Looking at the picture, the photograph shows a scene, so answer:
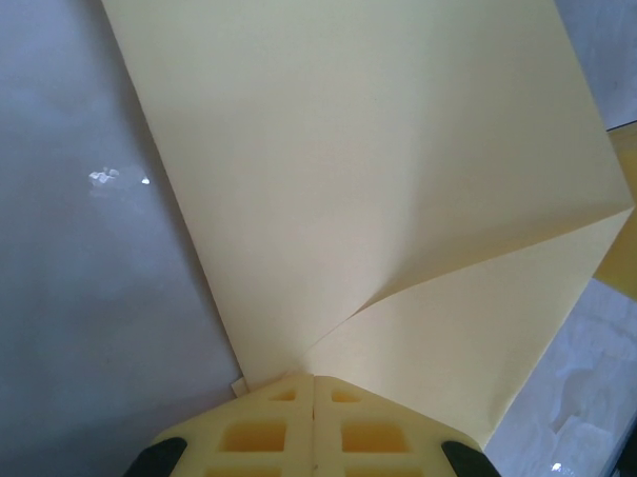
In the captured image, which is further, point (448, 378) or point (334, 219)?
point (448, 378)

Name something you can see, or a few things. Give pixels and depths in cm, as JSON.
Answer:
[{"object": "paper", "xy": [381, 169], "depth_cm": 10.2}]

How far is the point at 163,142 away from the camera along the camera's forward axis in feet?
0.228

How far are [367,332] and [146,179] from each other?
0.060m

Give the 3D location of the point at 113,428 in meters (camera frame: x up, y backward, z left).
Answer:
(-0.033, -0.070, 0.036)

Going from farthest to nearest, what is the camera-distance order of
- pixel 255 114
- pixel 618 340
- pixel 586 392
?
pixel 618 340, pixel 586 392, pixel 255 114

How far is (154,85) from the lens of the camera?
6.8cm

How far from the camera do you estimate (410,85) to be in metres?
0.108

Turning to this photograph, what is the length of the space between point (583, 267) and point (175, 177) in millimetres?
113

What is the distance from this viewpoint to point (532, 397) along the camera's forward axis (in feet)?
0.564

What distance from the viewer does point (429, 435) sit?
0.065m

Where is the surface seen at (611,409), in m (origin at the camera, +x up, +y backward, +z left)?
(-0.099, -0.240, -0.170)

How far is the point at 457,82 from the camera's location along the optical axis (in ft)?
0.393

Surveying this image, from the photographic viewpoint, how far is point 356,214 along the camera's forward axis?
0.315ft

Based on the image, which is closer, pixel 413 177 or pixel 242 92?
pixel 242 92

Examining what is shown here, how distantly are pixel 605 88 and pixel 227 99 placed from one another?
194 mm

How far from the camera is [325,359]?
94 mm

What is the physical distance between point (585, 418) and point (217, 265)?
229 millimetres
